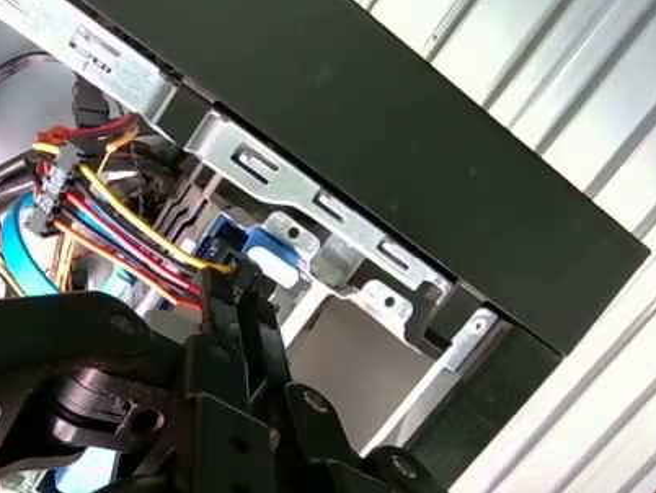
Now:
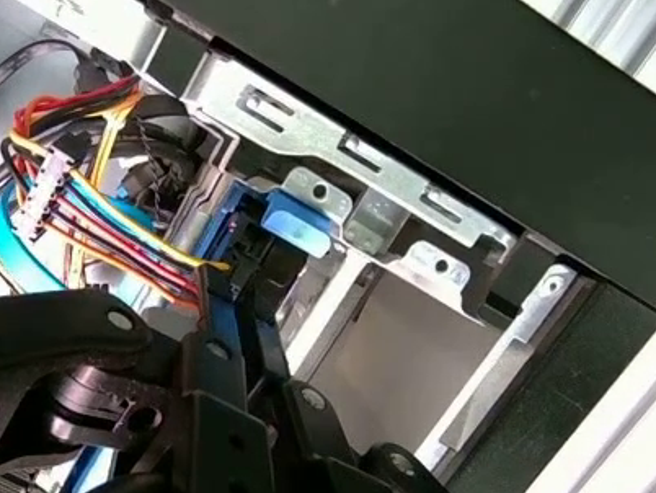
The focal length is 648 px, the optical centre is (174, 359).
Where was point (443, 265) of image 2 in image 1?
[391, 301]
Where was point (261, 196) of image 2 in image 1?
[242, 230]
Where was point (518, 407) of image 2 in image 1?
[443, 424]
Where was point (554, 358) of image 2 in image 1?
[475, 385]
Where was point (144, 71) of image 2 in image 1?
[154, 122]
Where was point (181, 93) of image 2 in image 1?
[185, 144]
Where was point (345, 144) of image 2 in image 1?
[318, 198]
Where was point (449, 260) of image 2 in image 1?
[396, 297]
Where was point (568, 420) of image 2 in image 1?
[482, 437]
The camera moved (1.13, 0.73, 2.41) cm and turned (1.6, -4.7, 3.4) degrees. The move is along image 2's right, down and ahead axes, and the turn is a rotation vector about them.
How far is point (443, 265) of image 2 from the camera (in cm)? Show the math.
Match in image 1: (391, 301)
Lens distortion: small
Corrected for the turn = (391, 301) rotated by (-1.6, 4.7, -3.4) degrees = (448, 303)
Disparity in y = 303 − 265 = 38 px
Pixels from centre = 303 − 359 = -56 px
Depth = (focal length × move down − pixels from centre × move ahead) / disparity = (648 × 0.73 − (-56) × 2.41) / 38 = (473.04 − (-134.96)) / 38 = 608 / 38 = 16.0 cm
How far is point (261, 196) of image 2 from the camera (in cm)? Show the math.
Match in image 1: (242, 230)
Lens distortion: small
Corrected for the turn = (242, 230) rotated by (-1.6, 4.7, -3.4) degrees = (288, 242)
Disparity in y = 242 − 196 = 46 px
Pixels from centre = 242 − 359 = -117 px
Depth = (focal length × move down − pixels from centre × move ahead) / disparity = (648 × 0.73 − (-117) × 2.41) / 46 = (473.04 − (-281.97)) / 46 = 755.01 / 46 = 16.4 cm
